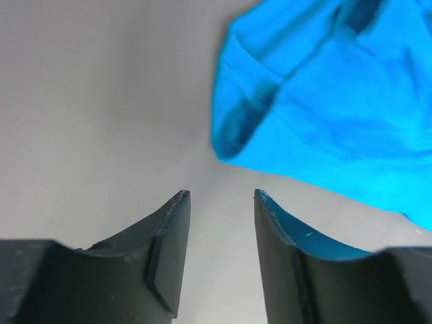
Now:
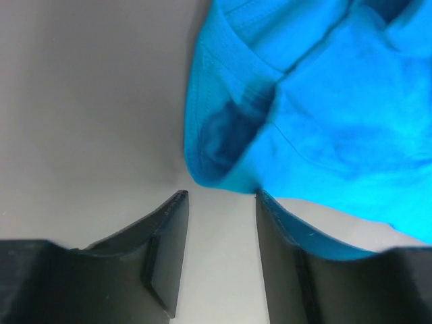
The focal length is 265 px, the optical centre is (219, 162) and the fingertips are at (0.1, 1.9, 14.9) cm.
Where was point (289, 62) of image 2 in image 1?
[289, 69]
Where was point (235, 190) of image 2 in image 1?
[252, 169]
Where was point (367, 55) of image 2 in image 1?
[353, 61]
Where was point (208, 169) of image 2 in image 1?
[229, 151]
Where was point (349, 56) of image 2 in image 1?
[338, 62]
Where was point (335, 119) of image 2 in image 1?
[330, 112]
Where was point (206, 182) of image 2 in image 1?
[228, 161]
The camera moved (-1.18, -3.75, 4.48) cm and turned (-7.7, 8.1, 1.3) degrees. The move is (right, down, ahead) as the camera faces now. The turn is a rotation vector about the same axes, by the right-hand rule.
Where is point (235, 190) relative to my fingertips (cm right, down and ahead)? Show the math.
Same point in image 1: (252, 169)
Lens distortion: small
Without the rotation = (252, 169) rotated by (7.7, -8.1, -1.3) degrees = (214, 133)
Parallax in y = 133 - 190 = -57 px
Pixels from centre = 133 - 162 = -29 px
Depth = (focal length · move down - pixels from centre · move ahead) / parallax = (265 · (-3.75) - (-29) · 4.48) / (-57) = (-993.75 - (-129.92)) / (-57) = -863.83 / (-57) = 15.2 cm
Right of the camera = (x - centre x) · depth / focal length = (235 - 219) · 15.2 / 265 = 0.9 cm
Down from the camera = (y - centre y) · depth / focal length = (190 - 162) · 15.2 / 265 = 1.6 cm
From the fingertips = (right, down, depth) - fingertips = (0.9, 1.6, 15.2) - (0.1, 1.9, 14.9) = (0.8, -0.3, 0.3) cm
If I closed now, would that point be between the fingertips? yes
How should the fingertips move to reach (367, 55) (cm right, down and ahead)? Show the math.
Same point in image 1: (353, 61)
Lens distortion: small
Without the rotation = (353, 61) rotated by (7.7, -8.1, -1.3) degrees = (313, 23)
Parallax in x = 313 - 367 = -54 px
Pixels from centre = 313 - 219 = 94 px
Depth = (focal length · move right - pixels from centre · move ahead) / parallax = (265 · (-1.18) - 94 · 4.48) / (-54) = (-312.7 - 421.12) / (-54) = -733.82 / (-54) = 13.6 cm
Right of the camera ≈ 7.7 cm
Down from the camera ≈ -5.6 cm
From the fingertips = (right, down, depth) - fingertips = (7.7, -5.6, 13.6) - (0.1, 1.9, 14.9) = (7.6, -7.5, -1.3) cm
If I closed now, would that point be between the fingertips? no
